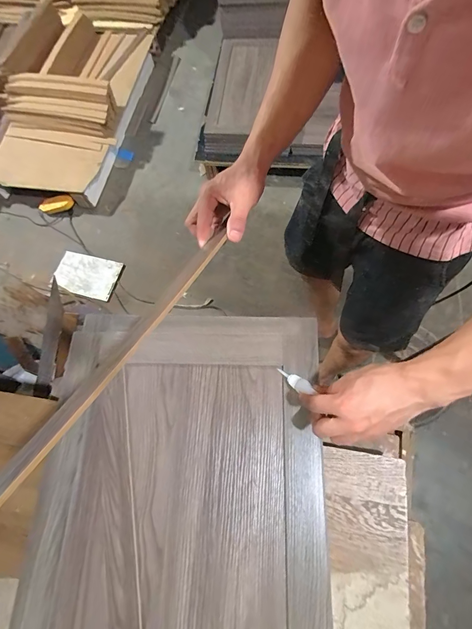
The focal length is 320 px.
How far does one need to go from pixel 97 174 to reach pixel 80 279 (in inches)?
21.29

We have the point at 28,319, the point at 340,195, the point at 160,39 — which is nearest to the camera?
the point at 340,195

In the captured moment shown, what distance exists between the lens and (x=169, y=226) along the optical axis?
163.3 centimetres

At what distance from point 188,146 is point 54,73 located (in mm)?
762

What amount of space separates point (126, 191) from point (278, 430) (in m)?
1.61

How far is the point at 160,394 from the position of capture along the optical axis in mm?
469

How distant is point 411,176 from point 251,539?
0.47m

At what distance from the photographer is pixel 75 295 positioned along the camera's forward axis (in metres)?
1.39

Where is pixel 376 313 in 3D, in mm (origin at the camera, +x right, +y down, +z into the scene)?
(294, -2, 659)

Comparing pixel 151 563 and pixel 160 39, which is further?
pixel 160 39

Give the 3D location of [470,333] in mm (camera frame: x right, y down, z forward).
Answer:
(235, 19, 315)

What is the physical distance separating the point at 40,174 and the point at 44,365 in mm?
1157

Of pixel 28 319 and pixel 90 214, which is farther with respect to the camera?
pixel 90 214

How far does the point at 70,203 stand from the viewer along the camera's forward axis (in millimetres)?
1549

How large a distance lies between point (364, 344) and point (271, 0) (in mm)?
1791

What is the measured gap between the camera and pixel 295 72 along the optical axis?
1.281 ft

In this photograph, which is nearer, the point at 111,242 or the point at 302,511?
the point at 302,511

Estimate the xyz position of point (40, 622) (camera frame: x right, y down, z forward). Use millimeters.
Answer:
(-239, 378, 386)

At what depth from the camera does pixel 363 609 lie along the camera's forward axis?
0.45m

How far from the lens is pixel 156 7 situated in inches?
75.18

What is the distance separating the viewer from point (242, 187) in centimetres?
40.7

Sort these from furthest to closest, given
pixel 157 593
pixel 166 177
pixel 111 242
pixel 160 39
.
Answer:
pixel 160 39 → pixel 166 177 → pixel 111 242 → pixel 157 593

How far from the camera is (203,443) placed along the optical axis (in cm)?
44.4
